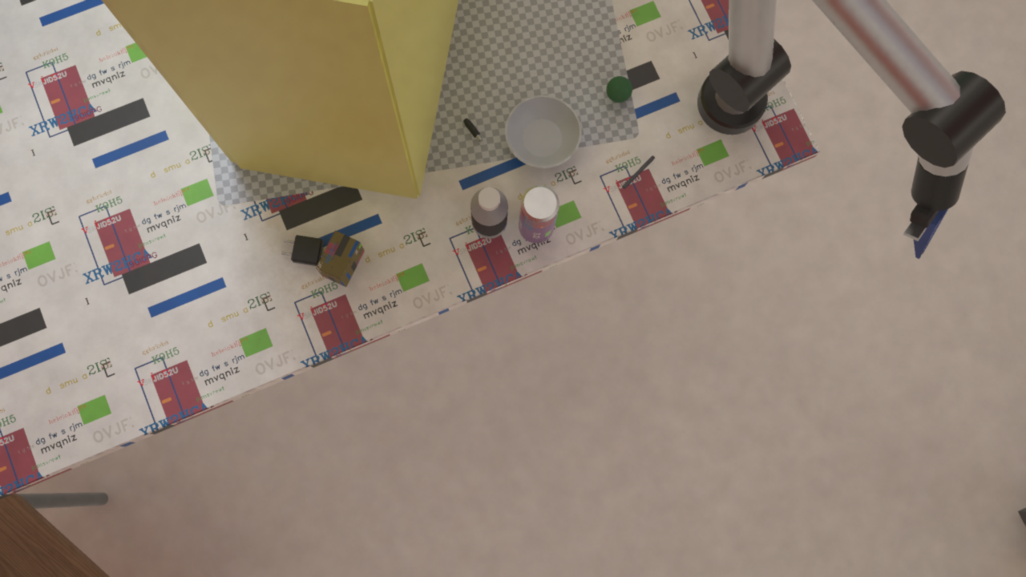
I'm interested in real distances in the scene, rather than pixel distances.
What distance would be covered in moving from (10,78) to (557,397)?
1253 mm

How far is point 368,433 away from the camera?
7.448 ft

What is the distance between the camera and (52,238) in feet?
5.040

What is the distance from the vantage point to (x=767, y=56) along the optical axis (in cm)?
140.5

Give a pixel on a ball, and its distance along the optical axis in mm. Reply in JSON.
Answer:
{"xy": [619, 89], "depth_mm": 1557}

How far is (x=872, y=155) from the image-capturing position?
2.414 meters

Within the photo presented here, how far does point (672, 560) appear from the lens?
2233 mm

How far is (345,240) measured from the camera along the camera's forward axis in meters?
1.484

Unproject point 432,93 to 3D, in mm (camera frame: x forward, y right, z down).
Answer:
(1491, -116, -280)

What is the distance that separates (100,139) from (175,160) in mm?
120

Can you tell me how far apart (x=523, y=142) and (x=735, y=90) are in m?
0.325

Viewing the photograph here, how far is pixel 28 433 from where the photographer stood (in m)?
1.482

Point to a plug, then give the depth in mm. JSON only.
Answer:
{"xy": [305, 250], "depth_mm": 1522}

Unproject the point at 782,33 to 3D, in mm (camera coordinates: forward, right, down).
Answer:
(2467, 641, -607)

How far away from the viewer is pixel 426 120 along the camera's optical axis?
1.472 m

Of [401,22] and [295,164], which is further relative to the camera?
[295,164]

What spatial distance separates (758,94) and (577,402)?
1.014 m

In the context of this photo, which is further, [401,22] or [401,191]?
[401,191]

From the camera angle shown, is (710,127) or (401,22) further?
(710,127)
